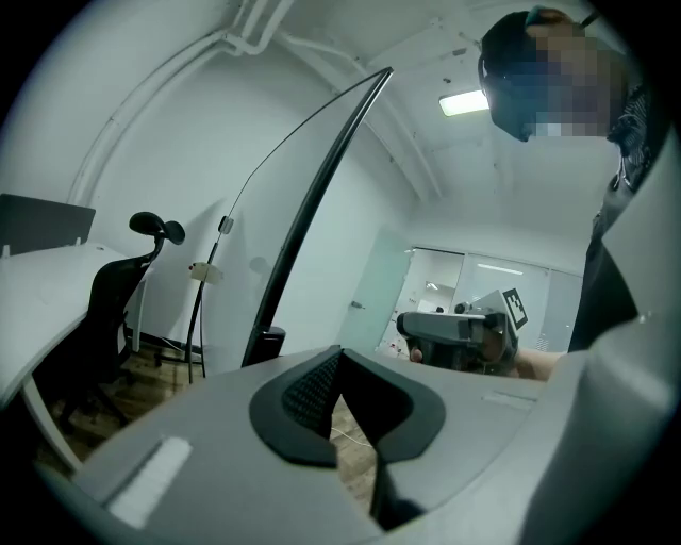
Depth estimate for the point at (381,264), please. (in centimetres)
I'd say 268.1 centimetres.
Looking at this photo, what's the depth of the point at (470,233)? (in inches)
Close to 89.7 inches.
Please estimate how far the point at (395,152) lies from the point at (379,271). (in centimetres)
Approximately 199.6 centimetres.
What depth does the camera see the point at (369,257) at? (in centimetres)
Maybe 250.1 centimetres.
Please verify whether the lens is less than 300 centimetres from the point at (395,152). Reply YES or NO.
YES
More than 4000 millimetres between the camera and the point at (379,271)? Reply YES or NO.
NO
